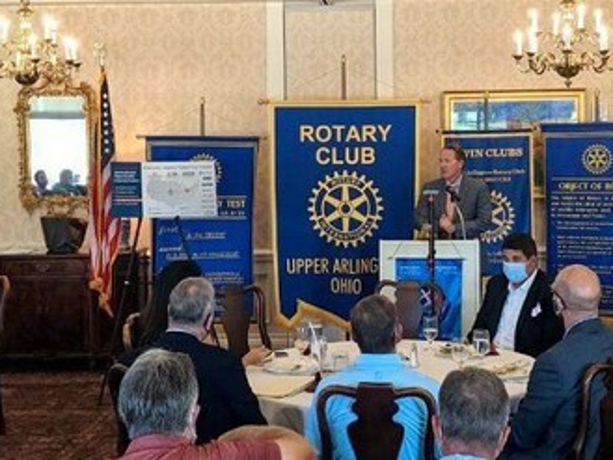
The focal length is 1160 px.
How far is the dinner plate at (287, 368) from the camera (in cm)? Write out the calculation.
Edges: (263, 366), (317, 367)
True size ≈ 22.4 cm
Size in the image = √((317 - 263)² + (367 - 366)²) = 54 px
Distance from the camera = focal length · true size / size in the image = 1160 · 22.4 / 54 = 481.2 cm
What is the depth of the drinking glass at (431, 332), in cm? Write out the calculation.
Edges: (430, 315), (430, 345)
True size ≈ 13.1 cm
Size in the image = 345 - 315 = 30 px
Distance from the camera = focal length · true size / size in the image = 1160 · 13.1 / 30 = 506.5 cm
